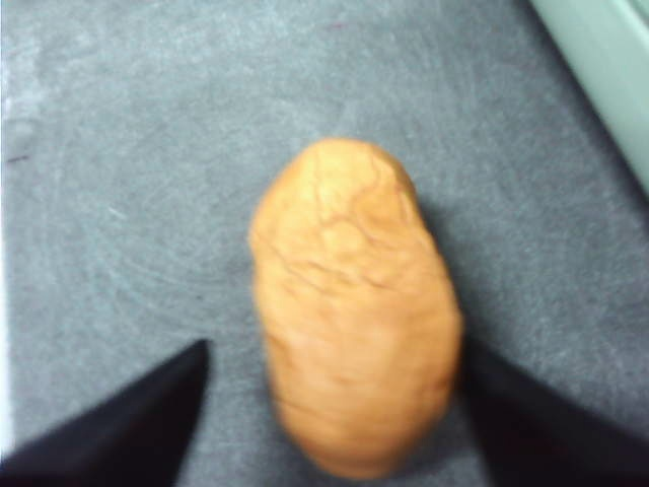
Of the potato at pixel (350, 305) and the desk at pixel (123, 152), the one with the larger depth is the desk.
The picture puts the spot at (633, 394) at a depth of 13.8 centimeters.
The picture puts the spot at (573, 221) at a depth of 15.9 centimeters.
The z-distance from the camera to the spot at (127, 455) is 8.3 centimeters.
